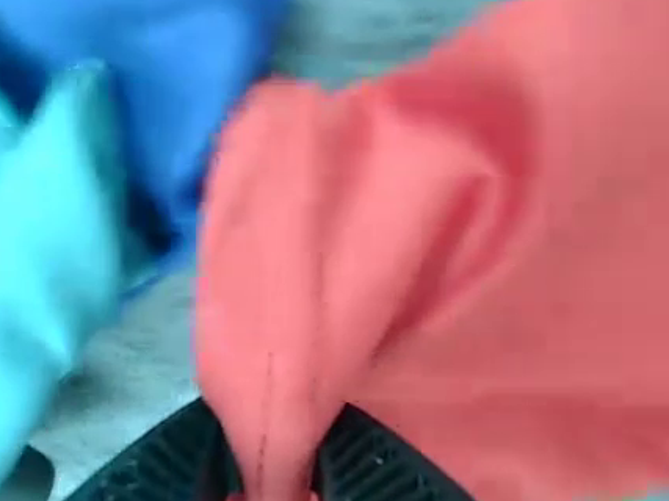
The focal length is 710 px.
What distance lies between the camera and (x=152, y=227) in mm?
139

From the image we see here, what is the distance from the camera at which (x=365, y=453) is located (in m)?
0.106

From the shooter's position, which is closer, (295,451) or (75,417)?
(295,451)

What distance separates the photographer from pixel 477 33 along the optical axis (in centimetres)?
13.8

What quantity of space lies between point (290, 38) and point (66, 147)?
51 millimetres

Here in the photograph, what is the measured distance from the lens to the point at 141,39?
11.9cm

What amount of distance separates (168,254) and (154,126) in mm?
27

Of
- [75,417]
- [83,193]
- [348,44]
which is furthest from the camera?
[75,417]

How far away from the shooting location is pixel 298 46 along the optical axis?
0.141 meters

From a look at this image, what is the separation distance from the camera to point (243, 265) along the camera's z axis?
121 millimetres

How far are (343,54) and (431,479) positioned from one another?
0.084 m

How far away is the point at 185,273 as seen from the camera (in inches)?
6.59

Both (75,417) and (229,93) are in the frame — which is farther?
(75,417)

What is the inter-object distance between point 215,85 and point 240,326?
42 mm

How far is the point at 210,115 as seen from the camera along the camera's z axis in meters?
0.124

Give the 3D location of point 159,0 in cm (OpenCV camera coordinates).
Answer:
(-2.8, -4.0, 11.6)

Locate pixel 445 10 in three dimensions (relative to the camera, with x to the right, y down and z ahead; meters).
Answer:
(0.021, -0.046, 0.140)

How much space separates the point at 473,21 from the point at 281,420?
8.4cm

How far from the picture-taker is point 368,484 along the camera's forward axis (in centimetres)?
9.8

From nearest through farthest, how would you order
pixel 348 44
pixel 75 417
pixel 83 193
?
pixel 83 193 < pixel 348 44 < pixel 75 417

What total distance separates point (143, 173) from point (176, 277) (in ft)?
0.141

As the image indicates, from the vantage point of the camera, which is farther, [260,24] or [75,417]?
[75,417]

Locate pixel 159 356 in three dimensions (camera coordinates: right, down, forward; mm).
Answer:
(-45, 27, 179)
